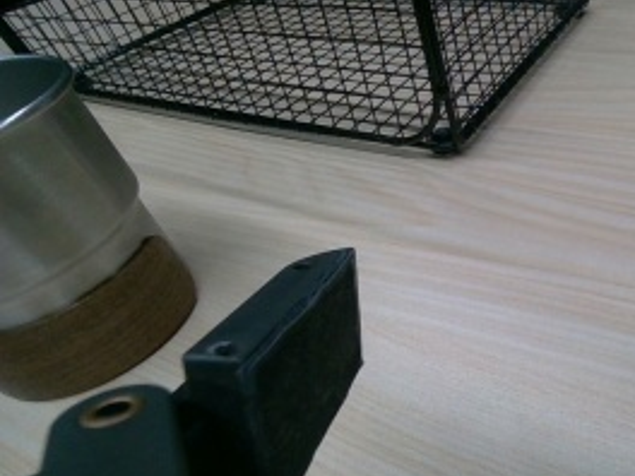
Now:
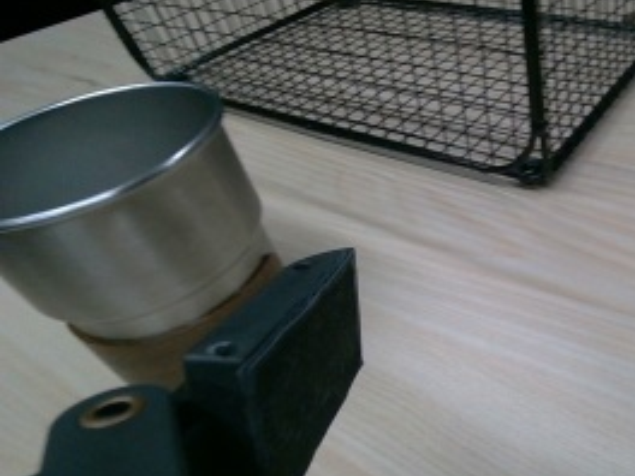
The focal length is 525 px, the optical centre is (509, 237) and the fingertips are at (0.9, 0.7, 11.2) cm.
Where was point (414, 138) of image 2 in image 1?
[323, 118]
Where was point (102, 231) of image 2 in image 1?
out of view
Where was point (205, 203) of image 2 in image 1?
[56, 174]
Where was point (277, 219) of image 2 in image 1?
[180, 209]
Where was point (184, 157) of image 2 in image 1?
[19, 119]
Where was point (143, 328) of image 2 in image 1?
[4, 317]
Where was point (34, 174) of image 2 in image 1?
out of view
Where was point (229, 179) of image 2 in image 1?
[85, 149]
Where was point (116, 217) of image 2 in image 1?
out of view
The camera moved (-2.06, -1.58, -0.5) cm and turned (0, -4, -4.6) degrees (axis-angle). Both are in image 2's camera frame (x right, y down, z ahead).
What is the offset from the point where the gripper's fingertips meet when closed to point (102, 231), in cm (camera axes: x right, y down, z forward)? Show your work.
Match in image 1: out of view, so can't triangulate
Depth: about 13.2 cm
Right of the camera: about -10.4 cm
Down from the camera: about -0.1 cm
Offset = (right, down, depth) - fingertips = (-10.4, -0.1, 13.2) - (0.9, 0.7, 11.2) = (-11.3, -0.8, 2.0) cm
Between the fingers? no
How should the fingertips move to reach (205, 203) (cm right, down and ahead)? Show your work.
Match in image 1: (56, 174)
Lens distortion: small
Corrected for the turn = (56, 174) rotated by (0, 4, 4.6) degrees = (122, 145)
Parallax in x = 122 - 205 = -83 px
Pixels from centre = 122 - 509 = -387 px
Depth = (focal length * move right - pixels from centre * move ahead) / parallax = (525 * (-2.06) - (-387) * (-0.5)) / (-83) = (-1081.5 - 193.5) / (-83) = -1275 / (-83) = 15.4 cm
Right of the camera = (x - centre x) * depth / focal length = (205 - 509) * 15.4 / 525 = -8.9 cm
Down from the camera = (y - centre y) * depth / focal length = (203 - 237) * 15.4 / 525 = -1.0 cm
Offset = (right, down, depth) - fingertips = (-8.9, -1.0, 15.4) - (0.9, 0.7, 11.2) = (-9.8, -1.7, 4.2) cm
Between the fingers? no
